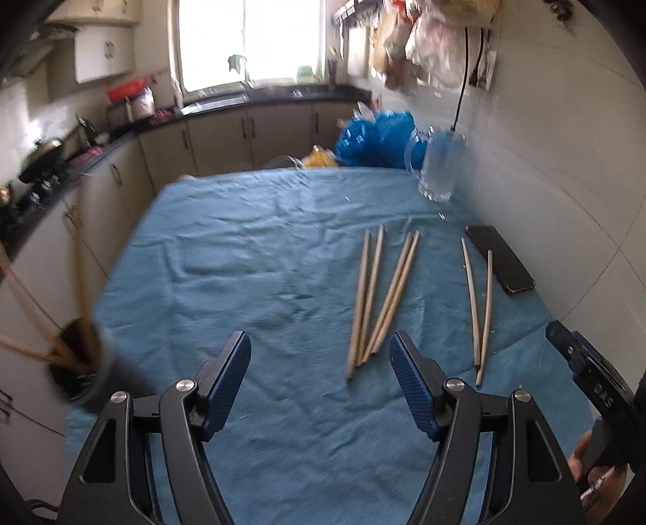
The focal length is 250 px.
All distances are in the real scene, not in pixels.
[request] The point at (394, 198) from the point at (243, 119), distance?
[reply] 45.8 inches
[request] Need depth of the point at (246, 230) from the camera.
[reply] 15.1 inches
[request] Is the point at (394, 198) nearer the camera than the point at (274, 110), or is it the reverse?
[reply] The point at (394, 198)
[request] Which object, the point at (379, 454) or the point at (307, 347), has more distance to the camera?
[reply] The point at (307, 347)
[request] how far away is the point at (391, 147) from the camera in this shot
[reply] 26.3 inches
